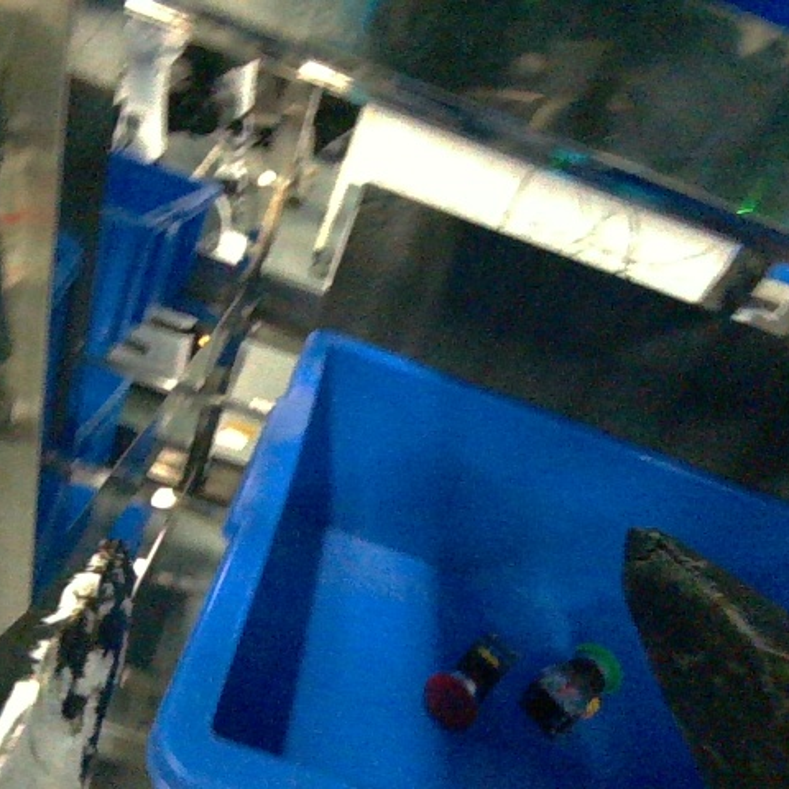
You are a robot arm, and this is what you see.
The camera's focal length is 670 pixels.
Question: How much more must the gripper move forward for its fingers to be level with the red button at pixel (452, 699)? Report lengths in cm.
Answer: Around 20.5 centimetres

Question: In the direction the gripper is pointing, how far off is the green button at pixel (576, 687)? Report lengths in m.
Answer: Around 0.227 metres

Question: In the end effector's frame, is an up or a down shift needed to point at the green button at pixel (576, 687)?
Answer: Down

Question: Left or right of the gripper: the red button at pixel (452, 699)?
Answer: Right

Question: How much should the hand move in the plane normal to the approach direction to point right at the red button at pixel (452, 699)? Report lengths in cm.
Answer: Right: 7.8 centimetres and down: 32.1 centimetres

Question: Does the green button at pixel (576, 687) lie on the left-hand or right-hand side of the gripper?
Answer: Right

